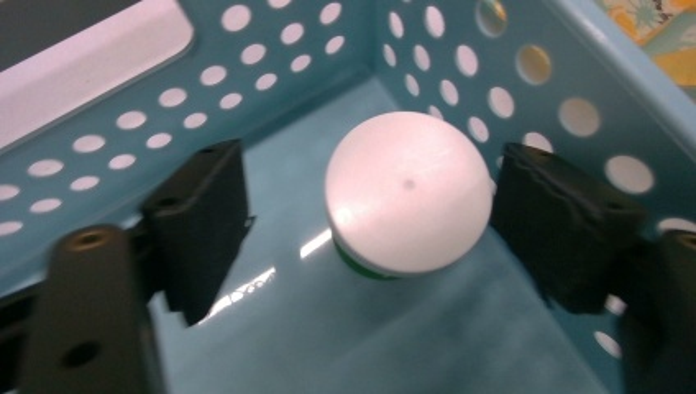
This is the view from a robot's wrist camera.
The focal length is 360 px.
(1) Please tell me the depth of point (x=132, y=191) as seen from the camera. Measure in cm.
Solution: Estimated at 13.9 cm.
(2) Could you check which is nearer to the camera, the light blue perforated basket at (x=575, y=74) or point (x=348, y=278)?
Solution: The light blue perforated basket at (x=575, y=74) is closer.
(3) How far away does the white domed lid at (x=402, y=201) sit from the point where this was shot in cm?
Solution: 8.5 cm or so.
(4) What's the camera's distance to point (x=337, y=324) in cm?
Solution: Estimated at 13.1 cm.
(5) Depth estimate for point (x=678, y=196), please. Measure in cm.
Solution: 6.6 cm, roughly.
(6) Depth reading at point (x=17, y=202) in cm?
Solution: It's about 11.6 cm away.
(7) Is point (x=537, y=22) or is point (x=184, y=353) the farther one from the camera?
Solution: Point (x=184, y=353) is the more distant one.
